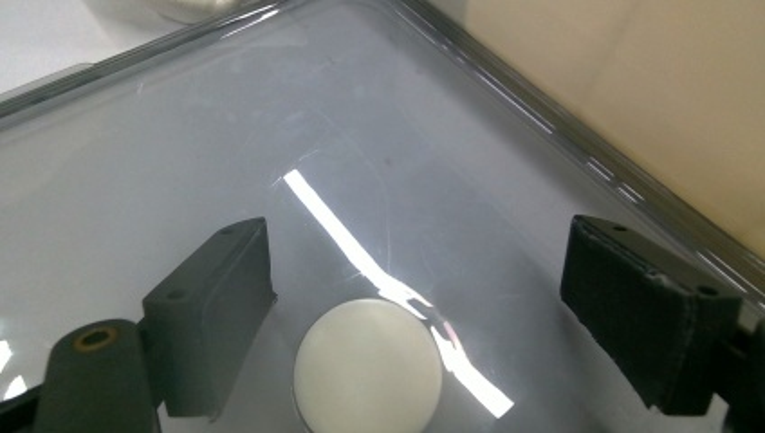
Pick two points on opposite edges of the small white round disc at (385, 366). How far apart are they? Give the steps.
Actual size ≈ 3.4 cm
Edges: (296, 366), (439, 366)
Size in the image = 439 - 296 = 143 px
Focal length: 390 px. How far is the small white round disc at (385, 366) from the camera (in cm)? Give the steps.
Depth = focal length × actual size / size in the image = 390 × 3.4 / 143 = 9.3 cm
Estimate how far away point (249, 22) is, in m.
0.166
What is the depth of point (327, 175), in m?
0.128
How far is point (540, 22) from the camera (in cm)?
12.6
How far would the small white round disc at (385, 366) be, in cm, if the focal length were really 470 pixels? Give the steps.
Depth = focal length × actual size / size in the image = 470 × 3.4 / 143 = 11.2 cm
